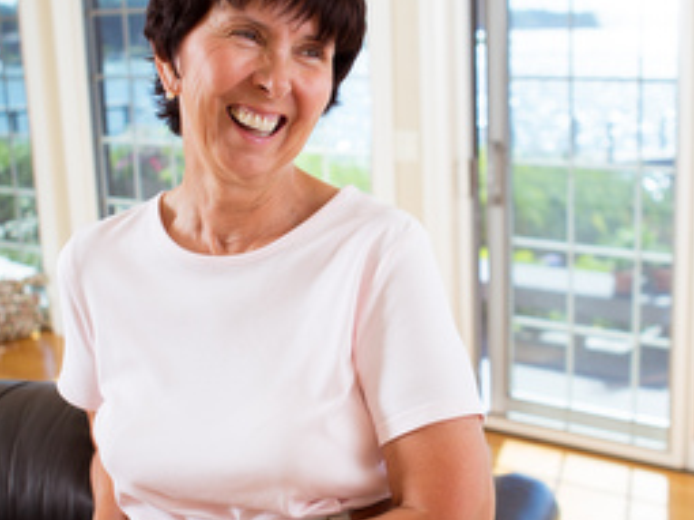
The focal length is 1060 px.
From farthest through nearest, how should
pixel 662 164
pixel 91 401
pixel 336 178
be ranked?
1. pixel 336 178
2. pixel 662 164
3. pixel 91 401

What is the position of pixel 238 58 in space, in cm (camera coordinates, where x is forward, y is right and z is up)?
(113, -11, 21)

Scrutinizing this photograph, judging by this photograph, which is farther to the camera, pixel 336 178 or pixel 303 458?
pixel 336 178

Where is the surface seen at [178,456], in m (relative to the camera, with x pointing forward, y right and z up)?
(1.10, -0.17, -0.20)

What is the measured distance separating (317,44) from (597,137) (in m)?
2.66

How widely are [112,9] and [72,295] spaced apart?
4.20 m

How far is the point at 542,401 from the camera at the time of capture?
4.03 metres

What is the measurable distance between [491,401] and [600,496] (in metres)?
0.80

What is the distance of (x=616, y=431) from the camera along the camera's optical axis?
3833mm

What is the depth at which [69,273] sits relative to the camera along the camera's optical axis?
123cm

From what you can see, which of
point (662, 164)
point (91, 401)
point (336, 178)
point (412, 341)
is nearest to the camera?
point (412, 341)

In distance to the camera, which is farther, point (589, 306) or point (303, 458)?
point (589, 306)

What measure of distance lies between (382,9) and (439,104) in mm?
443

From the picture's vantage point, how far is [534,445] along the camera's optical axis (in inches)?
154

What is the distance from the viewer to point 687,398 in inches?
140

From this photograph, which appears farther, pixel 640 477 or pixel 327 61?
pixel 640 477

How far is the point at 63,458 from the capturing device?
51.8 inches

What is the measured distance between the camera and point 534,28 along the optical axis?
12.3ft

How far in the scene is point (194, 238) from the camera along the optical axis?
1.19 m

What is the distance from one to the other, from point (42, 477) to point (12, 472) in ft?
0.14

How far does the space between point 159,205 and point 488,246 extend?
2873 millimetres

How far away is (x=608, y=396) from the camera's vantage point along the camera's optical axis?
3854mm

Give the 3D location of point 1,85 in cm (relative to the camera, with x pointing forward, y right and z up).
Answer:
(585, -186, 93)
